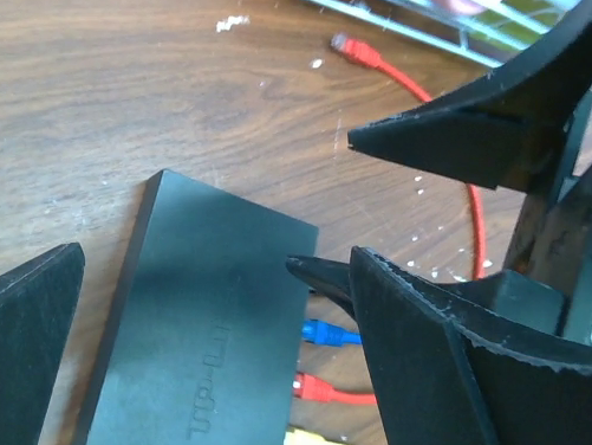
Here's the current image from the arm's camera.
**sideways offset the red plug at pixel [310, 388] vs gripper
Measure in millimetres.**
47 right

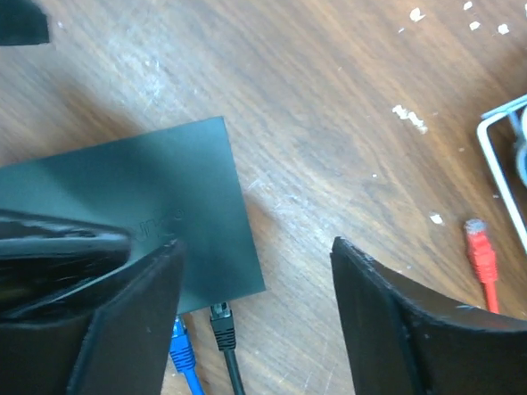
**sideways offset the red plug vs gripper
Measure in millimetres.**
148 right

